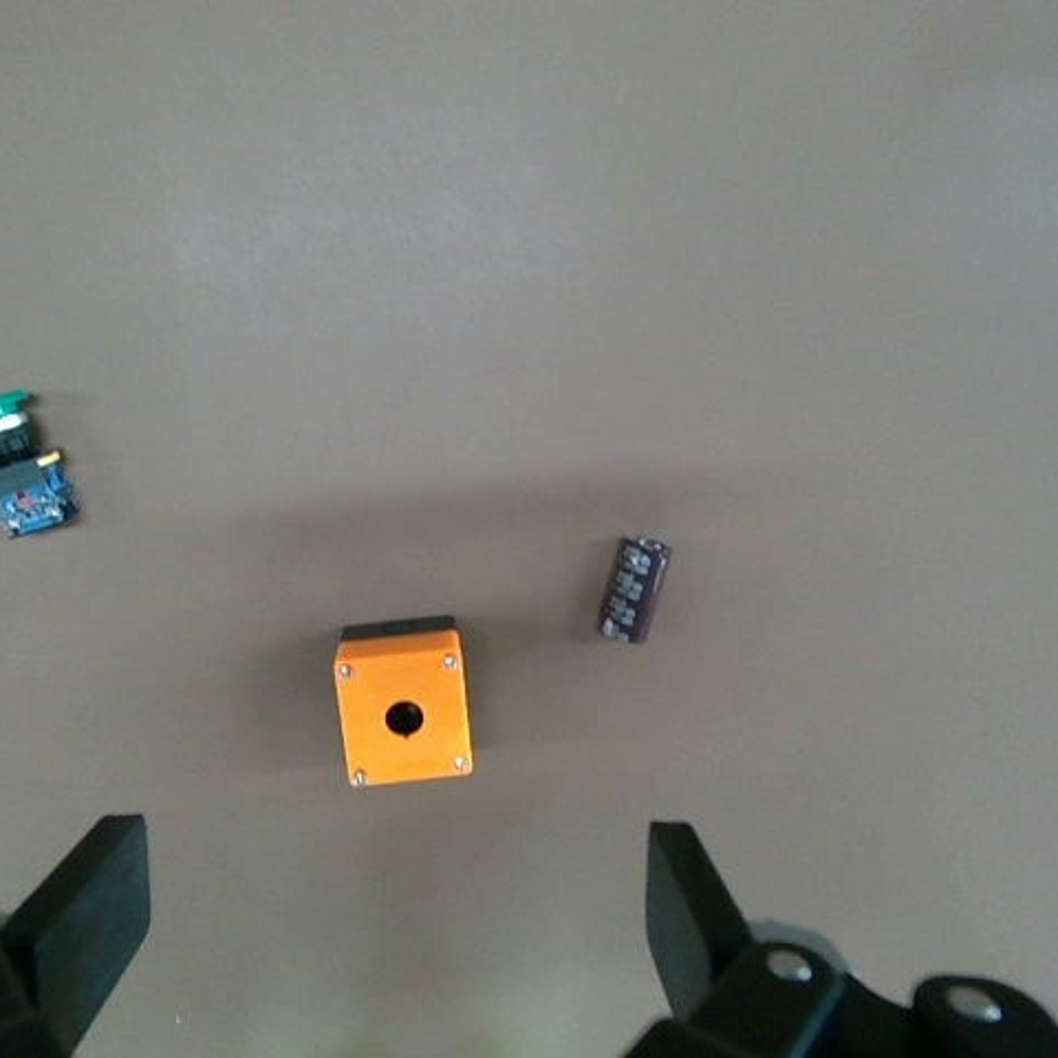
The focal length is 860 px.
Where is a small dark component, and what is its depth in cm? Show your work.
Location: (631, 589)
Edge pixels: (618, 641), (648, 539)
Apparent size = √((648 − 618)² + (641 − 539)²) = 106 px
Physical size ≈ 6.5 cm
Distance from the camera = focal length × physical size / apparent size = 860 × 6.5 / 106 = 52.7 cm
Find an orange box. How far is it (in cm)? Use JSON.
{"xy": [404, 704], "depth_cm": 50.0}
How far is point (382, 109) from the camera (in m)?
0.47
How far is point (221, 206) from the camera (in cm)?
47.6
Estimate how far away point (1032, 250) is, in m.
0.51
